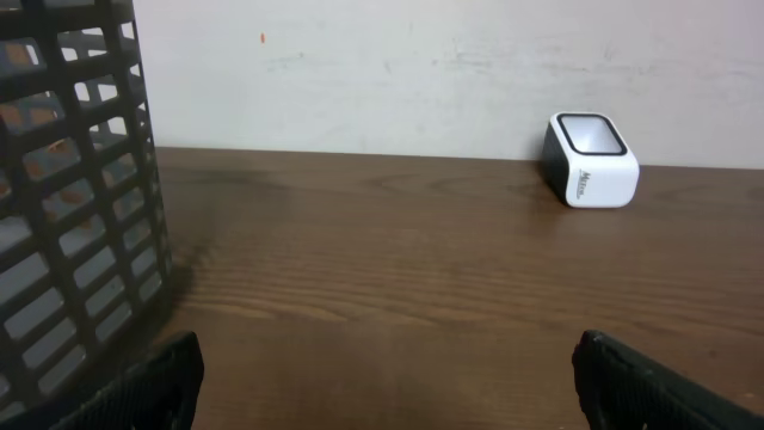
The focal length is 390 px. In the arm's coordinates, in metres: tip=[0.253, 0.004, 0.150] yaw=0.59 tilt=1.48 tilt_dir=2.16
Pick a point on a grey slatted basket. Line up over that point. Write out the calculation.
Grey slatted basket: pixel (86, 260)
Going straight down, the gripper lands: below the picture
Gap right in the picture ≈ -0.166 m
Gap up in the picture ≈ 0.108 m
Picture right, in the arm's axes = (cos(yaw), sin(yaw)) = (cos(0.59), sin(0.59)) = (0.831, 0.556)
Picture up, in the arm's axes = (-sin(yaw), cos(yaw)) = (-0.556, 0.831)
Move = gap right * picture right + gap up * picture up = -0.166 * (0.831, 0.556) + 0.108 * (-0.556, 0.831) = (-0.198, -0.003) m
Goal = tip + move = (0.253, 0.004) + (-0.198, -0.003) = (0.055, 0.001) m
Distance to move = sqrt((-0.198)^2 + (-0.003)^2) = 0.198 m
Lined up already (within 0.02 m)? 0.198 >= 0.02, so no
